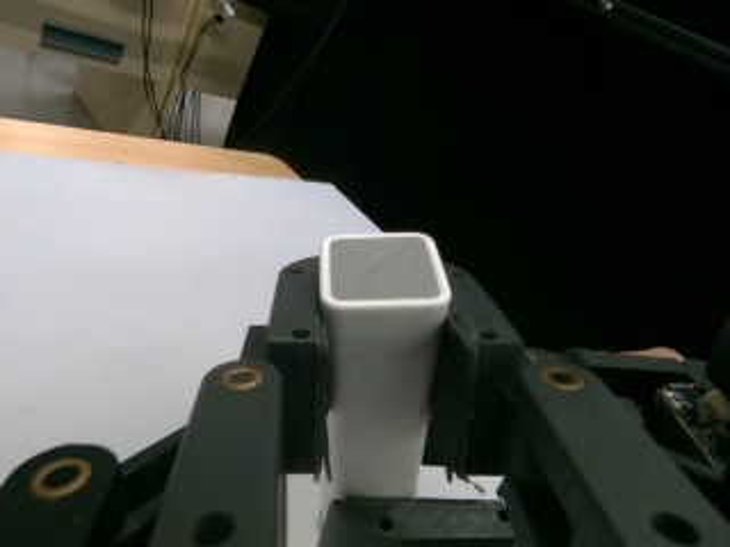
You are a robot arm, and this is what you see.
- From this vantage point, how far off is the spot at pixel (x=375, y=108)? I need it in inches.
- 55.8 in or so.
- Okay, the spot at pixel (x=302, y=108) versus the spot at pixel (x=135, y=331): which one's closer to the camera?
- That would be the spot at pixel (x=135, y=331).
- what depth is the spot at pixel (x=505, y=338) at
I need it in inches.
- Depth: 3.1 in.
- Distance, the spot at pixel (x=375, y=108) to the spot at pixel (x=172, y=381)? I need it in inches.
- approx 50.6 in
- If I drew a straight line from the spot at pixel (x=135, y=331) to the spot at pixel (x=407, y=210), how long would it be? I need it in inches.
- 45.4 in
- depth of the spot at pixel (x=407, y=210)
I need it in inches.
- Estimated at 54.2 in.
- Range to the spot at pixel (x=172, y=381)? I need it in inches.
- Roughly 10.0 in from the viewpoint.
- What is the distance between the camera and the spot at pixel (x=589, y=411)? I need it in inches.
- Estimated at 2.6 in.
